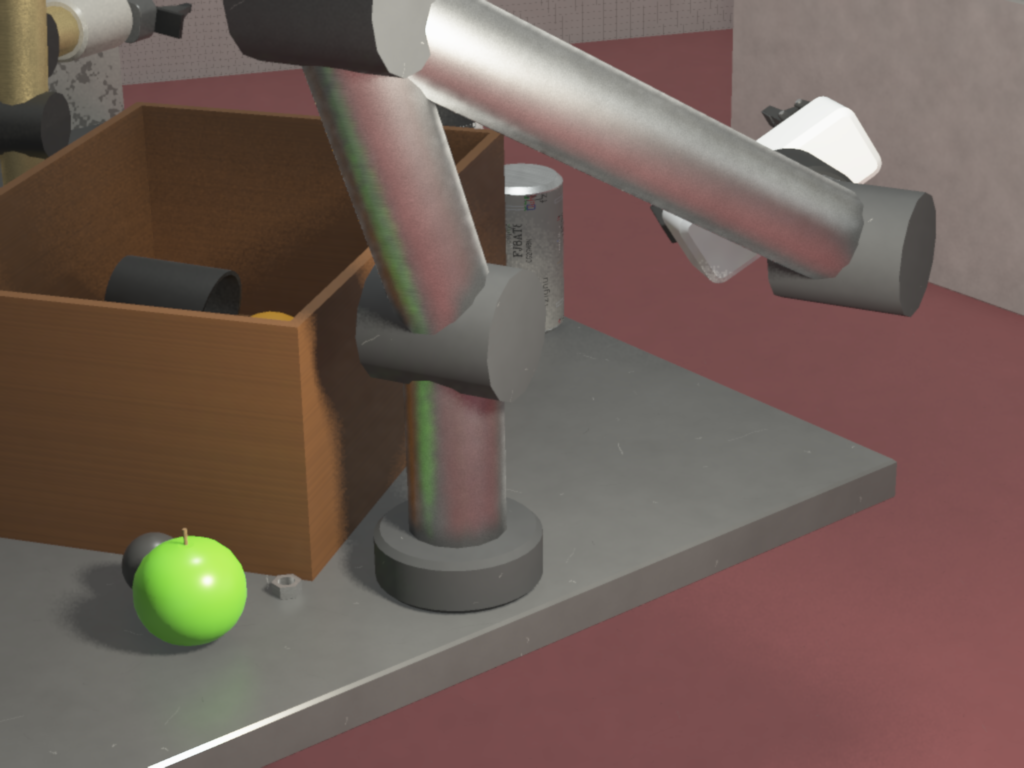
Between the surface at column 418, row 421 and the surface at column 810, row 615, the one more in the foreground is the surface at column 418, row 421.
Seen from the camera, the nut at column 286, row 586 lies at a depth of 1.40 m.
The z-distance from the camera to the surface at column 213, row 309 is 1.63 m.
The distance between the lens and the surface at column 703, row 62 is 4.88 m.
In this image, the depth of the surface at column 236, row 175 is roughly 1.78 m.
